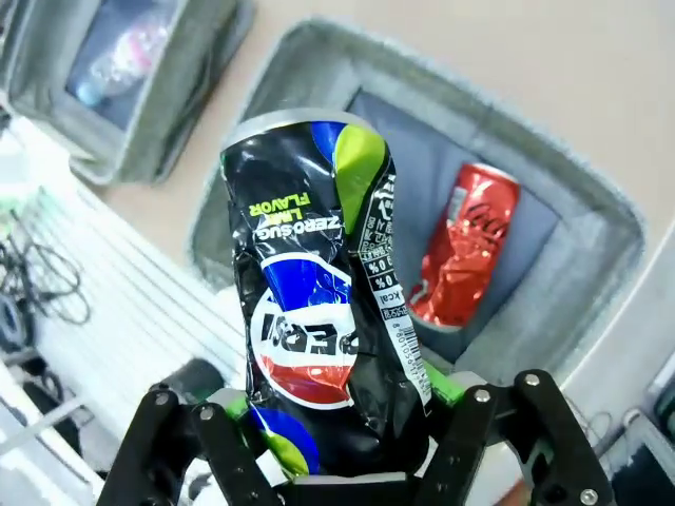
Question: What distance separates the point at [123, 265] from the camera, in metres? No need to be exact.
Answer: 0.58 metres

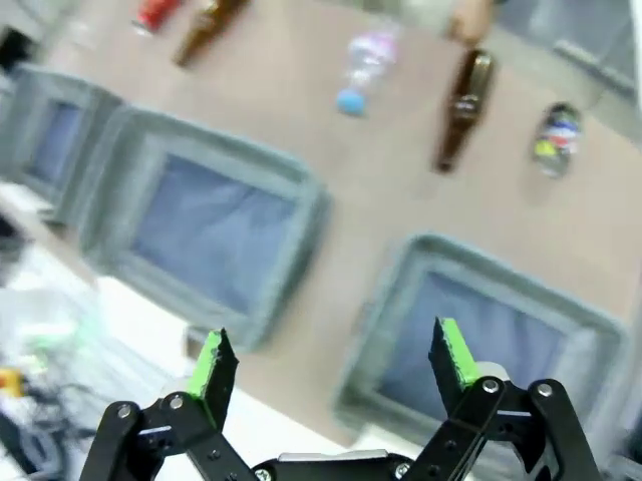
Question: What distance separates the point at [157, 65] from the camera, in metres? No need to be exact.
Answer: 0.54 metres

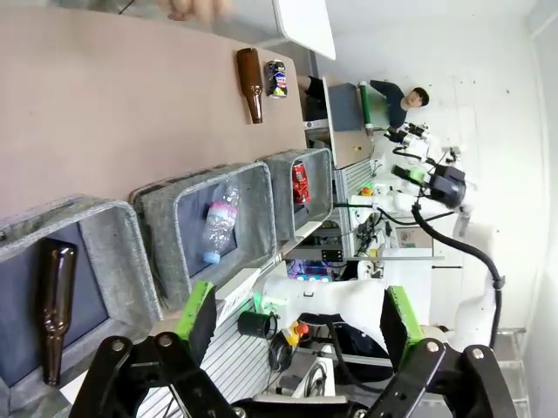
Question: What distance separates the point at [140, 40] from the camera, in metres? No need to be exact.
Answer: 0.47 metres

